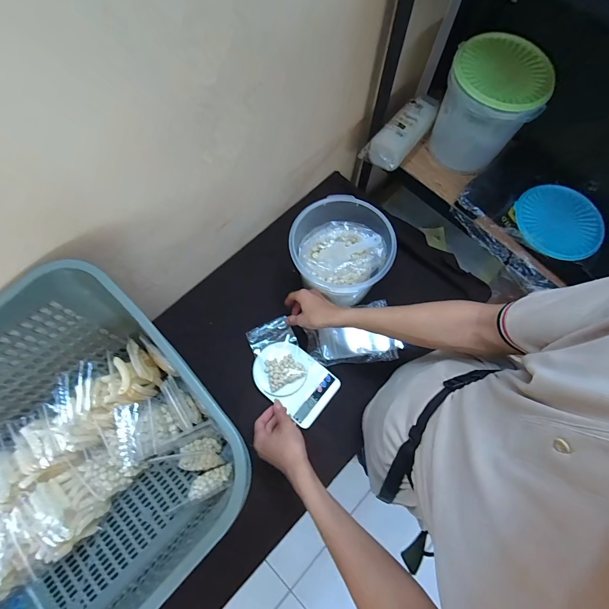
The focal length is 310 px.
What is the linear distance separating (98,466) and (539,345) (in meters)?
0.763

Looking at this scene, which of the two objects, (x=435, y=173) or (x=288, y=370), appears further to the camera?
(x=435, y=173)

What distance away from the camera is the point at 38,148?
1.342 feet

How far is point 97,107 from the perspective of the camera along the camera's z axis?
38.9 cm

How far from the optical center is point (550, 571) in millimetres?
173

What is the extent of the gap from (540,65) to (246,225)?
735mm

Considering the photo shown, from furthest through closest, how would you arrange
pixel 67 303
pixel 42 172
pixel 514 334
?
pixel 67 303 > pixel 42 172 > pixel 514 334

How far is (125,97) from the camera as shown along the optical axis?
1.295 feet

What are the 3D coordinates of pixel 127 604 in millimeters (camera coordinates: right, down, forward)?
(-300, 510, 528)

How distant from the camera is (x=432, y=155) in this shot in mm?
827

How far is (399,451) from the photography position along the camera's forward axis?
1.550 ft

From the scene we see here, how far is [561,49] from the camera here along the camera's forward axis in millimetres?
623

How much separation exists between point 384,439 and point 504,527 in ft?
0.979

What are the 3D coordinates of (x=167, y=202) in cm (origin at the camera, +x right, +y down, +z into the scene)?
(-23.7, -17.6, 55.1)

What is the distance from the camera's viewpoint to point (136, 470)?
0.621m

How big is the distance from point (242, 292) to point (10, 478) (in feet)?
1.826

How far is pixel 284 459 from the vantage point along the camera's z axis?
19.32 inches

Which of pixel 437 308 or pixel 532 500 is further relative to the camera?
pixel 437 308

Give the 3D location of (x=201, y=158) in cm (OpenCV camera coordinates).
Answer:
(-17.2, -24.5, 53.3)

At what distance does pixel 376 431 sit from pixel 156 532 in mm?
479

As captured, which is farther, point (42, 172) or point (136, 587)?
point (136, 587)

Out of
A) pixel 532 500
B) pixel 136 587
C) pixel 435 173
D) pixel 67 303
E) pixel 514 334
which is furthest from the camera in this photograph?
pixel 435 173

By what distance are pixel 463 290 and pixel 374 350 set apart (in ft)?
0.947
